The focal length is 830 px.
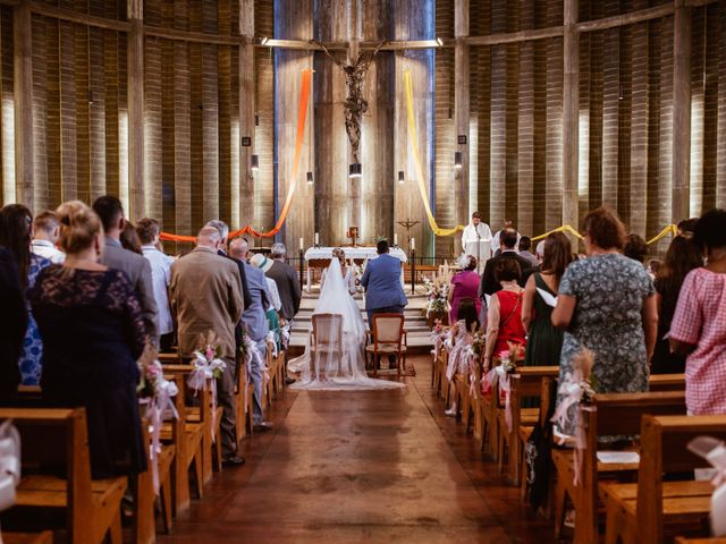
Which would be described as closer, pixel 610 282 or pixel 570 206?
pixel 610 282

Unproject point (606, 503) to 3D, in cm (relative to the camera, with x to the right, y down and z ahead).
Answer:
(99, 95, 340)

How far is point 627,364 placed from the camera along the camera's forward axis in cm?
364

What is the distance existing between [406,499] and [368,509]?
0.93ft

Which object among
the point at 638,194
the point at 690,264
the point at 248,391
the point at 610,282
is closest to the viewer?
the point at 610,282

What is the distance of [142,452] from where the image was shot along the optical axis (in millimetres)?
3328

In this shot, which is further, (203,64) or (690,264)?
(203,64)

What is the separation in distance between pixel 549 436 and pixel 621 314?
827mm

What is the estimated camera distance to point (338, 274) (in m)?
8.51

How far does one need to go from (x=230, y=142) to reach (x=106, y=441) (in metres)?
13.4

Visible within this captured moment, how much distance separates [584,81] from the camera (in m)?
15.2

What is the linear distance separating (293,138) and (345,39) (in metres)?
2.19

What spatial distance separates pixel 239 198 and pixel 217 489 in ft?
36.9

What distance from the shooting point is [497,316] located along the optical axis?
5.30m

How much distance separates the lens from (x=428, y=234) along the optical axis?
16.3 m

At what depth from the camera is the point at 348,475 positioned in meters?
5.13

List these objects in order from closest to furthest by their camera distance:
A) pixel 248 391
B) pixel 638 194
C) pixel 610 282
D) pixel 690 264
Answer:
1. pixel 610 282
2. pixel 690 264
3. pixel 248 391
4. pixel 638 194

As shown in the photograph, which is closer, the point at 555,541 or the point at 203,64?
the point at 555,541

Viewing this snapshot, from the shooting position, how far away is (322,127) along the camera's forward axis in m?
16.6

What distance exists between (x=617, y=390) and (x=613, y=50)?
494 inches

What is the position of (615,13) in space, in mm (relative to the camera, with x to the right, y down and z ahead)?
(4522, -4644, 14891)

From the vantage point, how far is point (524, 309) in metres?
4.57

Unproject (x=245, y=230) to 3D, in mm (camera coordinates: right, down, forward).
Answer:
(-2104, -742, 14891)
